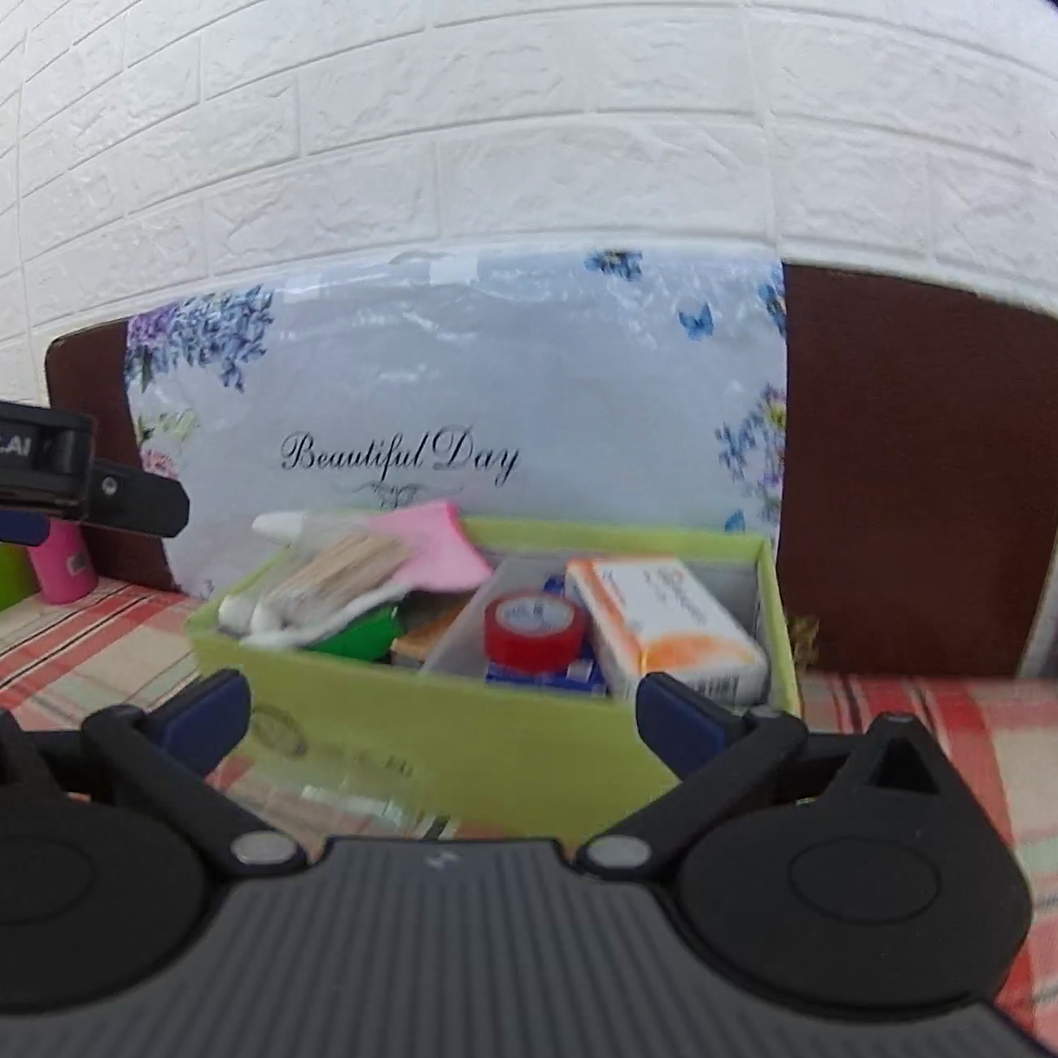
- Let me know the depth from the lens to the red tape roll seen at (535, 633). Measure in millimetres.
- It's about 259 mm away.
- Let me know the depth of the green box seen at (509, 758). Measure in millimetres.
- It's about 230 mm away.
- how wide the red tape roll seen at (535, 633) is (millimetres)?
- Somewhere near 46 mm.
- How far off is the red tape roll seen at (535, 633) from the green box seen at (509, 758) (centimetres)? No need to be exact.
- approx 6 cm
